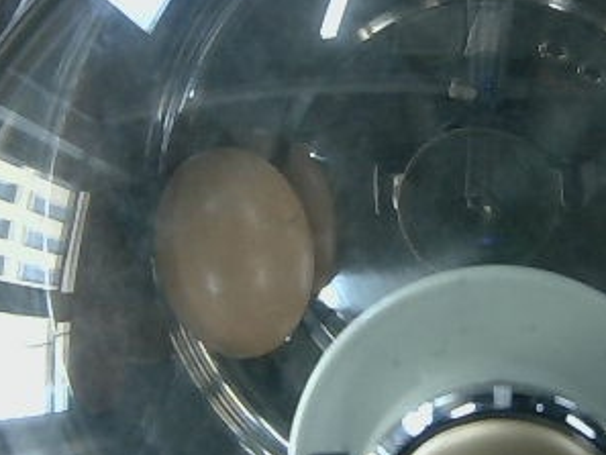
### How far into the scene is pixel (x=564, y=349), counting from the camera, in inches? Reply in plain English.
From the lens, pixel (x=564, y=349) is about 6.1 in away.

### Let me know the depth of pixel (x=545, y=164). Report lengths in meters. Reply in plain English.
The z-distance from the camera to pixel (x=545, y=164) is 0.267 m.

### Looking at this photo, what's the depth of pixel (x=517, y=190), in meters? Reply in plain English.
Seen from the camera, pixel (x=517, y=190) lies at a depth of 0.272 m.

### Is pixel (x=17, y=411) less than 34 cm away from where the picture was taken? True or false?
True

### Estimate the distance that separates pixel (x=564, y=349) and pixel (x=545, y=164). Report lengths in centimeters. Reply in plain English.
The direct distance between pixel (x=564, y=349) and pixel (x=545, y=164) works out to 12.2 cm.

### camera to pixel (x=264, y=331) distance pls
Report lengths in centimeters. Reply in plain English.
In camera coordinates, pixel (x=264, y=331) has a depth of 26.6 cm.

